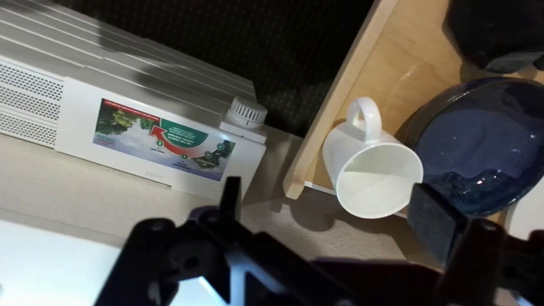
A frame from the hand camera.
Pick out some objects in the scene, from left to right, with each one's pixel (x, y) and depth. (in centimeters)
1. white electric heater: [73, 83], 44.3 cm
2. white mug: [372, 174], 38.5 cm
3. dark blue bowl: [479, 144], 39.5 cm

